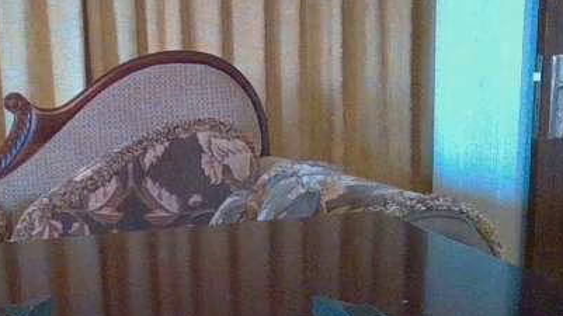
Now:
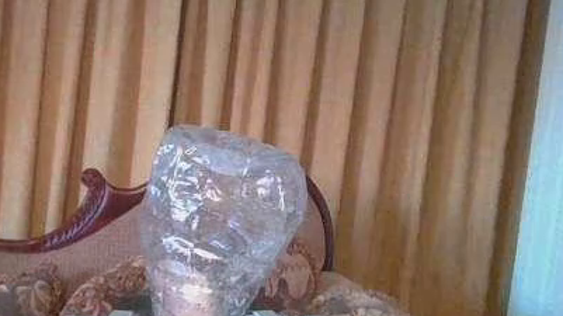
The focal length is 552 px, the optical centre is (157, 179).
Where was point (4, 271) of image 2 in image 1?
out of view
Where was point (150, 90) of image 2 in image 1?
[59, 8]
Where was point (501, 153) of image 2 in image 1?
[409, 22]
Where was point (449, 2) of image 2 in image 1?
out of view
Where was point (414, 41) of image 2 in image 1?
out of view
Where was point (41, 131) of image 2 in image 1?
out of view
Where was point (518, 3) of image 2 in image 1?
out of view
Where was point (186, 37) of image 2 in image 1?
out of view
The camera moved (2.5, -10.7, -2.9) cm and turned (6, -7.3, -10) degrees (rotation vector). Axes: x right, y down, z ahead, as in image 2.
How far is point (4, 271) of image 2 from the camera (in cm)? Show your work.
Match in image 1: out of view, so can't triangulate
Estimated depth ≈ 170.8 cm
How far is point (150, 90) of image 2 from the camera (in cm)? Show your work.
Match in image 1: (59, 8)
Lens distortion: small
Without the rotation = (59, 8) rotated by (-6, 7.3, 10) degrees = (157, 63)
Parallax in y = 63 − 90 = -27 px
Pixels from centre = 63 − 179 = -116 px
Depth = (focal length × move down − pixels from centre × move ahead) ÷ parallax = (552 × (-10.7) − (-116) × (-2.9)) ÷ (-27) = (-5906.4 − 336.4) ÷ (-27) = -6242.8 ÷ (-27) = 231.2 cm
